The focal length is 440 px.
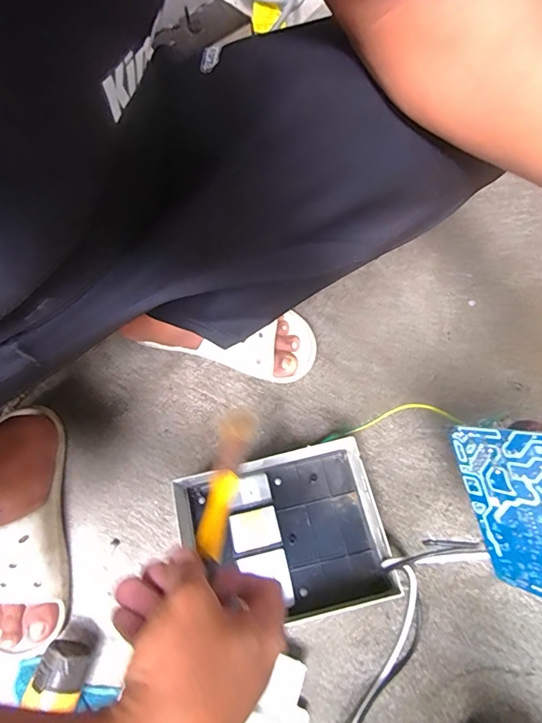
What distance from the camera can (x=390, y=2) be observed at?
0.255m

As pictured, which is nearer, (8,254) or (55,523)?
(8,254)

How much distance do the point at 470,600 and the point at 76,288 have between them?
504 millimetres

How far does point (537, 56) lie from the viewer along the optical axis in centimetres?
23.8

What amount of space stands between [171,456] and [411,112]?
45.2cm

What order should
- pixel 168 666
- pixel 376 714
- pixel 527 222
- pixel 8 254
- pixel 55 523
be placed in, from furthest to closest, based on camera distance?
pixel 527 222 → pixel 55 523 → pixel 376 714 → pixel 8 254 → pixel 168 666

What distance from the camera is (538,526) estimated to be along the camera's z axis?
0.324 metres

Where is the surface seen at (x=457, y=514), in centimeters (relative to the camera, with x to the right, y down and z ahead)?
(21.9, 18.0, 51.9)

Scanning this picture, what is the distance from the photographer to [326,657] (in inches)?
18.50

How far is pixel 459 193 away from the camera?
350mm

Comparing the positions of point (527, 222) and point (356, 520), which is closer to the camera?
point (356, 520)

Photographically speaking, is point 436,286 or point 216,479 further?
point 436,286

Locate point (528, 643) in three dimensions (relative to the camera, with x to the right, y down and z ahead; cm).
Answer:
(27.3, 29.8, 46.8)

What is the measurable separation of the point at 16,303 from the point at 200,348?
0.348 metres

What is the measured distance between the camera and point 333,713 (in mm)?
453

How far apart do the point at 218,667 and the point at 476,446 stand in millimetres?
247

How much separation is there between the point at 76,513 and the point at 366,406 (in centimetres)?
38.8

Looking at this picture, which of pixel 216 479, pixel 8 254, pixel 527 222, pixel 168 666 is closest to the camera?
pixel 168 666

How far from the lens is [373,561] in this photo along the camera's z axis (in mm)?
471

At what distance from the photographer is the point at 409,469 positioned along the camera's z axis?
1.777 ft

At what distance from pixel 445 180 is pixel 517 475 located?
0.741 feet

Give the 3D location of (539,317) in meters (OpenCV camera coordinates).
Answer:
(0.371, -0.061, 0.611)

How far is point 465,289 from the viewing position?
0.632m
